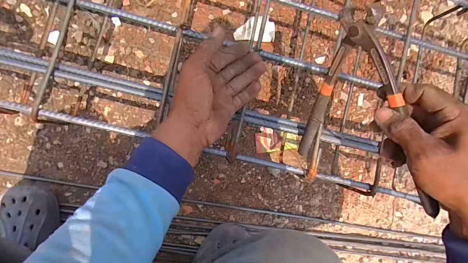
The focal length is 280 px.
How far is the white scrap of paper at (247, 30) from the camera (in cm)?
57.8
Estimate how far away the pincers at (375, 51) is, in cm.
33.2
